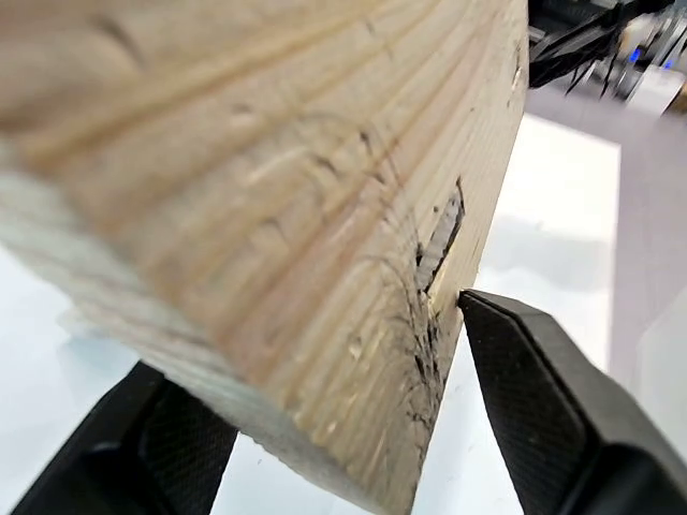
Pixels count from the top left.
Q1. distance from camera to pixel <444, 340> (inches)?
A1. Approx. 3.7in

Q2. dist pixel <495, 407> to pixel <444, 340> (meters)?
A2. Approx. 0.024m

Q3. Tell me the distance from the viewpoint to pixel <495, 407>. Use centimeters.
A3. Approx. 7.4cm

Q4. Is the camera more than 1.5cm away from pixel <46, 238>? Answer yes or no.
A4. Yes

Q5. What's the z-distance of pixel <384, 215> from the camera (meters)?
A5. Approx. 0.063m

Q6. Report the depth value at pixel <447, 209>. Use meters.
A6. Approx. 0.086m

